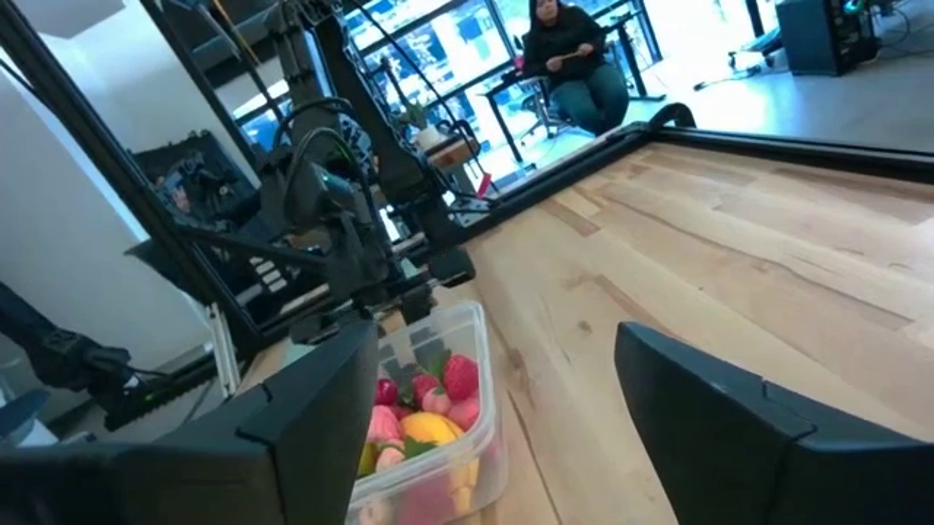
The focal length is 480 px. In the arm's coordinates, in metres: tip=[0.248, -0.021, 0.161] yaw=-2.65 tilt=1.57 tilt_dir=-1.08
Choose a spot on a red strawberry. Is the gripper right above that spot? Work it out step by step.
Red strawberry: at (461, 374)
Where the gripper would land: below the image
Gap right in the image ≈ -0.079 m
Gap up in the image ≈ 0.211 m
Image right, in the arm's axes = (cos(yaw), sin(yaw)) = (cos(-2.65), sin(-2.65)) = (-0.882, -0.472)
Image up, in the arm's axes = (-sin(yaw), cos(yaw)) = (0.472, -0.882)
Move = gap right × image right + gap up × image up = -0.079 × (-0.882, -0.472) + 0.211 × (0.472, -0.882) = (0.169, -0.149) m
Target = tip + move = (0.248, -0.021) + (0.169, -0.149) = (0.417, -0.170) m
Length of the move = √(0.169² + (-0.149)²) = 0.225 m
Lined up (within 0.02 m)? 0.225 ≥ 0.02, so no
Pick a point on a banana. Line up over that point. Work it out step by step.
Banana: at (429, 428)
Where the gripper would land: below the image
Gap right in the image ≈ -0.103 m
Gap up in the image ≈ 0.165 m
Image right, in the arm's axes = (cos(yaw), sin(yaw)) = (cos(-2.65), sin(-2.65)) = (-0.882, -0.472)
Image up, in the arm's axes = (-sin(yaw), cos(yaw)) = (0.472, -0.882)
Move = gap right × image right + gap up × image up = -0.103 × (-0.882, -0.472) + 0.165 × (0.472, -0.882) = (0.169, -0.097) m
Target = tip + move = (0.248, -0.021) + (0.169, -0.097) = (0.417, -0.118) m
Length of the move = √(0.169² + (-0.097)²) = 0.195 m
Lined up before the move (within 0.02 m)? 0.195 ≥ 0.02, so no
